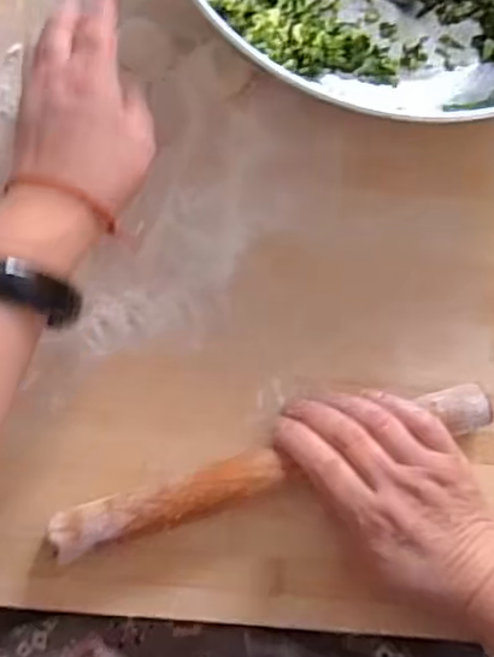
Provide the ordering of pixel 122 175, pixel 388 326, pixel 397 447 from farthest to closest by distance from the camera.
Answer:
pixel 388 326 → pixel 397 447 → pixel 122 175

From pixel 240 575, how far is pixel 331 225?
211 millimetres

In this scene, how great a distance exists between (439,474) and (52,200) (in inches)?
9.73

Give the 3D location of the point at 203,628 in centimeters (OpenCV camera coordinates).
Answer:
(-2.6, 17.2, 43.1)

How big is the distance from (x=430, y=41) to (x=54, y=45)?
245 millimetres

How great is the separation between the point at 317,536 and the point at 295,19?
0.310m

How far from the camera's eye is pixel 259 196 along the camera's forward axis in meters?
0.420

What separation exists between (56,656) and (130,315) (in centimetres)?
19.8

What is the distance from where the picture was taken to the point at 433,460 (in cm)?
38.7

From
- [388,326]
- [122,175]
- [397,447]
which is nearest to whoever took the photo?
[122,175]

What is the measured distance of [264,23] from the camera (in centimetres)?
39.6

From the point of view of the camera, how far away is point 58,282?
0.317 m

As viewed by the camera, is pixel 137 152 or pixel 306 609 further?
pixel 306 609

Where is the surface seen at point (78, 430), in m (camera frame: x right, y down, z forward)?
(-0.097, 0.057, 0.412)

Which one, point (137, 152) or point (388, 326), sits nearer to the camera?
point (137, 152)

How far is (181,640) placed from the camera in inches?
17.10

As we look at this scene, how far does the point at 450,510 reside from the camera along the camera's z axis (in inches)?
15.30

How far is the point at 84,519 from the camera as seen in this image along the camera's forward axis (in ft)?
1.273

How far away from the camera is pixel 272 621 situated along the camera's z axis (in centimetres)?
42.0

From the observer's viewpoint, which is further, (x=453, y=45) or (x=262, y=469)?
(x=453, y=45)

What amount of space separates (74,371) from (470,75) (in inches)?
12.23

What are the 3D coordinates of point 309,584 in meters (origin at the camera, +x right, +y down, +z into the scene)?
(0.035, 0.143, 0.419)

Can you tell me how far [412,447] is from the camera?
386mm
